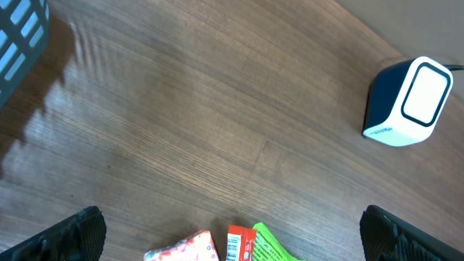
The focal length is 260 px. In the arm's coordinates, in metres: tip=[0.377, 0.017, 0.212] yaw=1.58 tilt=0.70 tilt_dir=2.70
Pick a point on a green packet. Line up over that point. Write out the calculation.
Green packet: at (271, 259)
Where the gripper would land: (167, 186)
Error right in the picture ≈ 0.125 m
Error up in the picture ≈ -0.087 m
Picture right, in the arm's axes = (cos(yaw), sin(yaw)) = (cos(1.58), sin(1.58)) = (-0.009, 1.000)
Picture up, in the arm's axes = (-sin(yaw), cos(yaw)) = (-1.000, -0.009)
Move = error right × picture right + error up × picture up = 0.125 × (-0.009, 1.000) + (-0.087) × (-1.000, -0.009) = (0.086, 0.126) m
Target = tip + move = (0.377, 0.017) + (0.086, 0.126) = (0.463, 0.143) m
Length of the move = √(0.086² + 0.126²) = 0.153 m
Lined up to begin with (within 0.02 m)? 0.153 ≥ 0.02, so no
